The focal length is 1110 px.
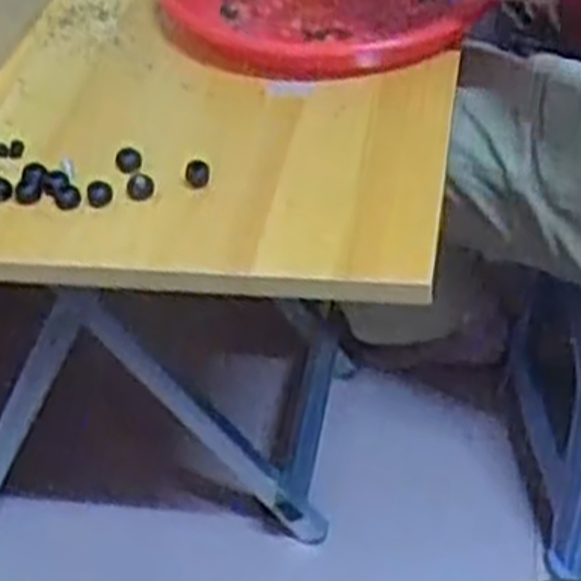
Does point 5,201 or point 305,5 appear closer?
point 5,201

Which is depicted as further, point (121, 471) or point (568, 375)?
point (121, 471)

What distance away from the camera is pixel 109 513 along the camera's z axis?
1.107 m

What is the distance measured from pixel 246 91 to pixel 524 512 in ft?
1.779

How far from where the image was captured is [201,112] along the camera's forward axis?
2.359 feet

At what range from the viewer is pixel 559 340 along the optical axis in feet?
2.989

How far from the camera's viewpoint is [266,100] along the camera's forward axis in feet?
2.335

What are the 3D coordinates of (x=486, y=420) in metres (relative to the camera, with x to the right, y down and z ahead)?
(0.195, 0.129, 1.093)

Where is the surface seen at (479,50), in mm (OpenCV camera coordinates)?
(139, -176, 811)

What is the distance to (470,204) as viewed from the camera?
832mm

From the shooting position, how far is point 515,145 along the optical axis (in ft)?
2.596

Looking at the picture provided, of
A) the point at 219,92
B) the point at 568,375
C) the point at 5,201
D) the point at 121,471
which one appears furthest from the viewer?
the point at 121,471

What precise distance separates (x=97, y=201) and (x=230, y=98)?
0.411 feet

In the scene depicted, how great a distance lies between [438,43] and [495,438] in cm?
49.6

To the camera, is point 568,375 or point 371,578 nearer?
point 568,375

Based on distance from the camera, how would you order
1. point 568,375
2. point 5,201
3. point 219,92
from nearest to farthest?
point 5,201
point 219,92
point 568,375

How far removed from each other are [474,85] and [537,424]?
35.8 cm

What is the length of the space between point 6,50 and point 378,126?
0.265 metres

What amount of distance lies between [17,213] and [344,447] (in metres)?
0.527

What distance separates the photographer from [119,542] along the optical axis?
1117 mm

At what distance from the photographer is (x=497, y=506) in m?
1.066

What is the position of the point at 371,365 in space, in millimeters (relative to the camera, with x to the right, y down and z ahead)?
(89, 82, 1201)

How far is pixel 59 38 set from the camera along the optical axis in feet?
2.626
